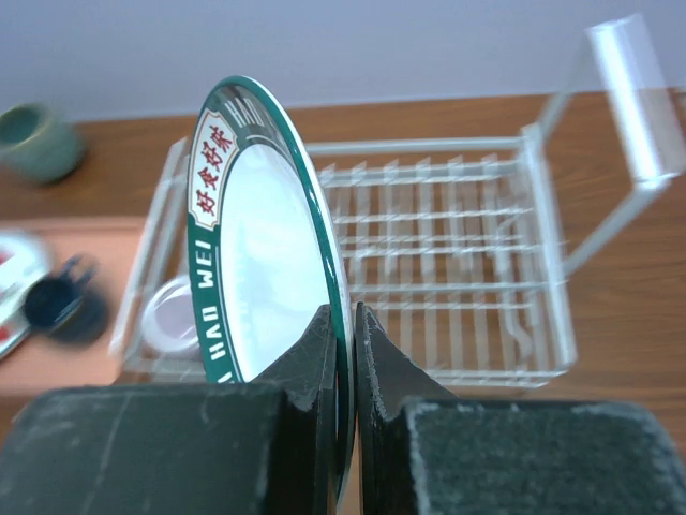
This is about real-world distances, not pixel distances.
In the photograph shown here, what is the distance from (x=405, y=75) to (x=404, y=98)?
0.139 ft

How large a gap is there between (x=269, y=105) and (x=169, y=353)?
0.30 metres

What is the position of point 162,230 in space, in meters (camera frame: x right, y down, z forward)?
(-0.262, -0.047, 0.581)

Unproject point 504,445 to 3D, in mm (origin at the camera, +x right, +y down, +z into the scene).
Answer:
(11, 14, 31)

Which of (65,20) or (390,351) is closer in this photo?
(390,351)

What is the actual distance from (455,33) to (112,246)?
0.55 m

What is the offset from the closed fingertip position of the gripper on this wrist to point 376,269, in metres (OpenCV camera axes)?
(0.033, -0.011, 0.382)

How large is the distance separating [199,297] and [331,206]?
1.181 ft

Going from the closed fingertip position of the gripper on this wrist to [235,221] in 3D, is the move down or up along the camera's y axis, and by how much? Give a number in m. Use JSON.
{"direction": "up", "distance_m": 0.040}

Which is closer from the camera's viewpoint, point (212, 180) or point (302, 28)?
point (212, 180)

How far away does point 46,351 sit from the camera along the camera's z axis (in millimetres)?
519

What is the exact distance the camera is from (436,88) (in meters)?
0.65

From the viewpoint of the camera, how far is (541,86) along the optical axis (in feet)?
2.08

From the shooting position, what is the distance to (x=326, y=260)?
0.12m

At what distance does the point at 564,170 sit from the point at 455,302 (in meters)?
0.25

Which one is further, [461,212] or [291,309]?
[461,212]

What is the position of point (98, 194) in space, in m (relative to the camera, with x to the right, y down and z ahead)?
(-0.391, -0.107, 0.644)

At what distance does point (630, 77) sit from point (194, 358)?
1.380 feet

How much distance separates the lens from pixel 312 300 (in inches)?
7.14

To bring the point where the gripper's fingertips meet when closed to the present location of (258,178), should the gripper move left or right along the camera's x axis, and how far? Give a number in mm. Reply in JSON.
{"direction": "left", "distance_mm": 42}

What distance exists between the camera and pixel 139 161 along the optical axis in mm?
666

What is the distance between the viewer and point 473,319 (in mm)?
491

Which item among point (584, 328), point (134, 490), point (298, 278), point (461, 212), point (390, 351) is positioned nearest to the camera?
point (134, 490)

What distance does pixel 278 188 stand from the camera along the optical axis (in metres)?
0.19

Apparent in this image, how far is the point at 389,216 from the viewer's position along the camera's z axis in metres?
0.56

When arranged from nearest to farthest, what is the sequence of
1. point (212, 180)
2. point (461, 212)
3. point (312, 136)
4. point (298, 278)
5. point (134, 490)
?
point (134, 490)
point (298, 278)
point (212, 180)
point (461, 212)
point (312, 136)

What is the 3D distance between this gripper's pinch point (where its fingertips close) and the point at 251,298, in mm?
90
